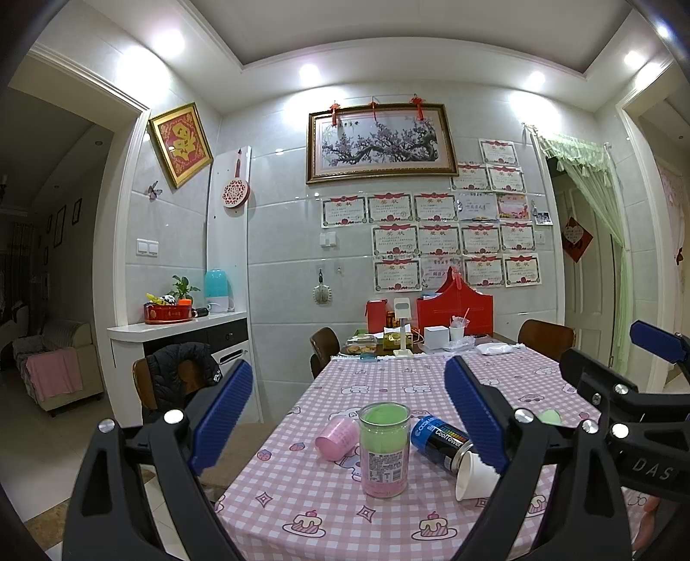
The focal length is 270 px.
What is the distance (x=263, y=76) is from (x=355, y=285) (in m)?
1.667

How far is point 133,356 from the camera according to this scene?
32.09 inches

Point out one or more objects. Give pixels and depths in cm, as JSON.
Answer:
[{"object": "pink cup", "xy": [337, 438], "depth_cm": 38.9}]

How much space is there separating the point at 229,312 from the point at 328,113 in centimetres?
152.1

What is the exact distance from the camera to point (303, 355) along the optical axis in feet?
5.373

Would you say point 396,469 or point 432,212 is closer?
point 396,469

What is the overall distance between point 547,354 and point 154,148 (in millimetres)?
2307

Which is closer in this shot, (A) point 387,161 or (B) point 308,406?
(B) point 308,406

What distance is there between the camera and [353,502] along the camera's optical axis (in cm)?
28.1

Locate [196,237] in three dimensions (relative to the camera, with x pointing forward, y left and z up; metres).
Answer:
(1.591, 1.033, 0.353)

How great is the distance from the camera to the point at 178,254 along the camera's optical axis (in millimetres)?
1417

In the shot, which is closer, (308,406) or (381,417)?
(381,417)

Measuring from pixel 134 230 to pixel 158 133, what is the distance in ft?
2.065

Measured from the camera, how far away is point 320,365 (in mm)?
1085

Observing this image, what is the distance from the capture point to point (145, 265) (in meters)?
1.135

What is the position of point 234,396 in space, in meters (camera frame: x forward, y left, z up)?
(0.096, 0.046, -0.044)

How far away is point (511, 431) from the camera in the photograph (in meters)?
0.066

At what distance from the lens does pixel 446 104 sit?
1.463 m
